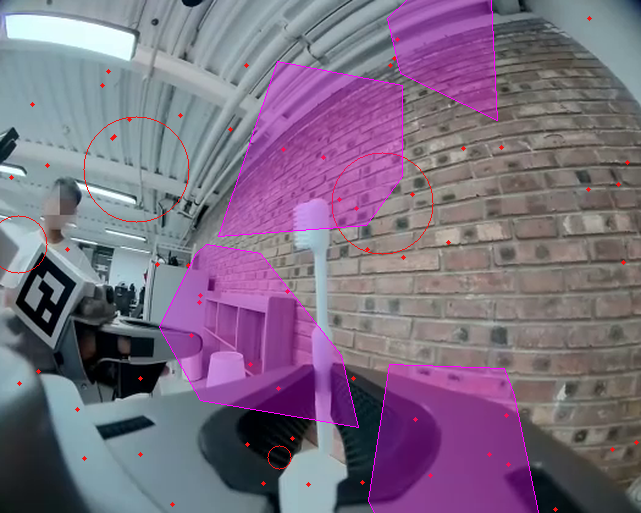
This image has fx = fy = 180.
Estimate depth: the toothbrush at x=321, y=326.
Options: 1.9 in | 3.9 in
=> 3.9 in
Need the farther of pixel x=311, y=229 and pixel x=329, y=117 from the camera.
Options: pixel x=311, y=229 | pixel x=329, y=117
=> pixel x=329, y=117
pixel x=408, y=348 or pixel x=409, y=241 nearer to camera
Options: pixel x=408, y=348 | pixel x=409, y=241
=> pixel x=408, y=348
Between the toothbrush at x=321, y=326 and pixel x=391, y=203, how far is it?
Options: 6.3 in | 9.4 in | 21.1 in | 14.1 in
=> 21.1 in
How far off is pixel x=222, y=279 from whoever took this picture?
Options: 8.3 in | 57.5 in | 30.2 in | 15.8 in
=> 57.5 in
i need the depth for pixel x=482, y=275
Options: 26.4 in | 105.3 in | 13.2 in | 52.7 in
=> 13.2 in
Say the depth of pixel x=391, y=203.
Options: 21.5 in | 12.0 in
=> 21.5 in
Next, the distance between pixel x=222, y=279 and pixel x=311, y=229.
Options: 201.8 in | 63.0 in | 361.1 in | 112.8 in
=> 63.0 in
